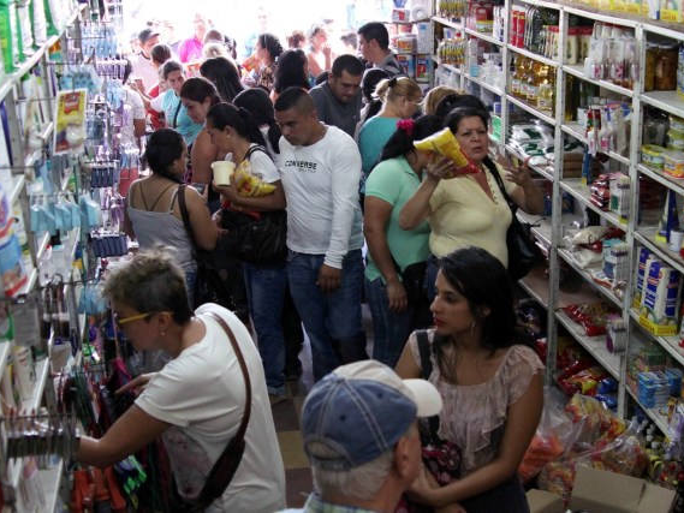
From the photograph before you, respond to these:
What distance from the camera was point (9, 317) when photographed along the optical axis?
230 centimetres

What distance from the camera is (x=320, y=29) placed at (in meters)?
9.95

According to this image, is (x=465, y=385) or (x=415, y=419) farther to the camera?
(x=465, y=385)

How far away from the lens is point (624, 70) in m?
4.72

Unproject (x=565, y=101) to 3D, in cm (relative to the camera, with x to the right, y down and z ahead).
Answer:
(119, -82, 563)

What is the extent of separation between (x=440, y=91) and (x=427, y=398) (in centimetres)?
378

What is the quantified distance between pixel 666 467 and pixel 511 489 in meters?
1.72

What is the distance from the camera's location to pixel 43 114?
3.53 metres

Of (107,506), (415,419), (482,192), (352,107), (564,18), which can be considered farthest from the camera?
(352,107)

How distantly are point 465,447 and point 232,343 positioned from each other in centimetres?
72

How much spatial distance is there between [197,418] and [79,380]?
0.75 metres

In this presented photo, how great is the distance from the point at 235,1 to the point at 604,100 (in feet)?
27.3

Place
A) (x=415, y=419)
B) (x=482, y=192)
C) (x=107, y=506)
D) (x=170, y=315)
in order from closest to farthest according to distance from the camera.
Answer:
(x=415, y=419) → (x=170, y=315) → (x=107, y=506) → (x=482, y=192)

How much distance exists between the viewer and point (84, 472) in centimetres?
362

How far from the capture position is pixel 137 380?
132 inches

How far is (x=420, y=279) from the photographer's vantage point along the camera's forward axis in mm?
4703

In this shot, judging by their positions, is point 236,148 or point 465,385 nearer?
point 465,385

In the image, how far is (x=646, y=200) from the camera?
4783 millimetres

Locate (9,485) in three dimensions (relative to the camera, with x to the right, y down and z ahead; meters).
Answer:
(-0.70, 0.49, 2.23)

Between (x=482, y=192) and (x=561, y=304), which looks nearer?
(x=482, y=192)

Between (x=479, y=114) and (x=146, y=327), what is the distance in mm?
2129

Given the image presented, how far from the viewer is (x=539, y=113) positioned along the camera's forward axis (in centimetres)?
596

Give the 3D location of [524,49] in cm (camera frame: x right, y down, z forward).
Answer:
(108, -122, 627)
